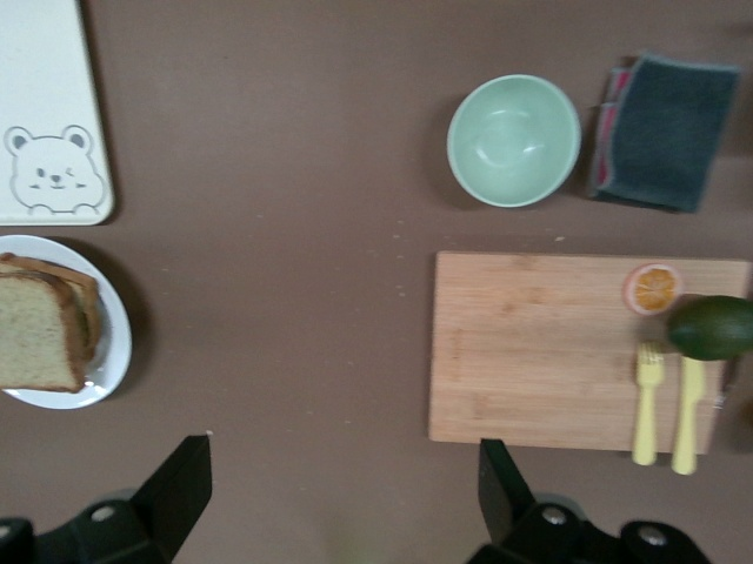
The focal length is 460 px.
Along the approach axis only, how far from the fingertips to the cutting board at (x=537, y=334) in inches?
about 13.7 inches
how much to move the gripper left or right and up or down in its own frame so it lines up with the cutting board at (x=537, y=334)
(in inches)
7.6 inches right and 1.5 inches down
